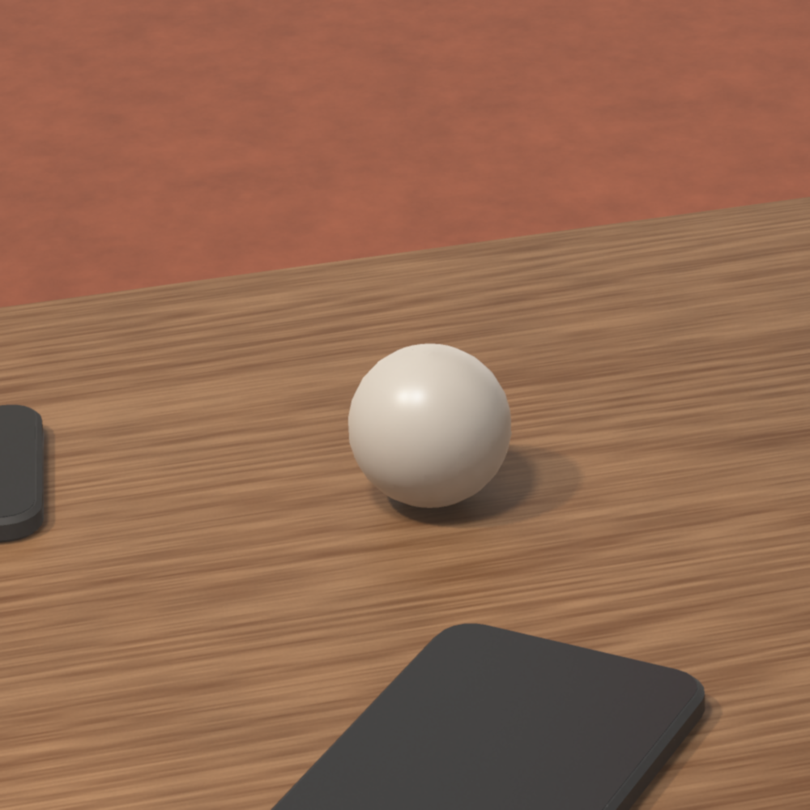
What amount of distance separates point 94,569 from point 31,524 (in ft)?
0.091

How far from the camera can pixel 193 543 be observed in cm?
94.4

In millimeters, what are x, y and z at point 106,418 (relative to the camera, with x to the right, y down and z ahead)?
(-92, 4, 1015)

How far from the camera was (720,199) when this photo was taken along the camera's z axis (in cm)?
340.3

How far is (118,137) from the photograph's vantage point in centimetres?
362.1

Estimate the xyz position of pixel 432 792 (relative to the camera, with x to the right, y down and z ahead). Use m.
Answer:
(0.007, 0.096, 0.812)

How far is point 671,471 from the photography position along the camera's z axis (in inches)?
38.18

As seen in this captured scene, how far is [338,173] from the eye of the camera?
11.501 ft

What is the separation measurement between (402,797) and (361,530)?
0.487 feet

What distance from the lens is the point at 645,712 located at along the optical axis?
2.757 feet

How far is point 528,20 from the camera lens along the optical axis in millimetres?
3882

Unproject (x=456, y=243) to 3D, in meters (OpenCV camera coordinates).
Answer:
(0.052, -0.164, 3.336)

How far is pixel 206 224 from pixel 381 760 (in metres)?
2.599

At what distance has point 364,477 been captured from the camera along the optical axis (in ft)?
3.197

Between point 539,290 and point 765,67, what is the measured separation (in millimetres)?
2684

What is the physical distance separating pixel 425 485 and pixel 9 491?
12.4 cm

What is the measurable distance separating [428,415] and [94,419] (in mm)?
135

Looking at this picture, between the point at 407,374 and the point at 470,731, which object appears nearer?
the point at 470,731

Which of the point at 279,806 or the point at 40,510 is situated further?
the point at 40,510

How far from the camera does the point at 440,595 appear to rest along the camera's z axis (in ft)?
2.993
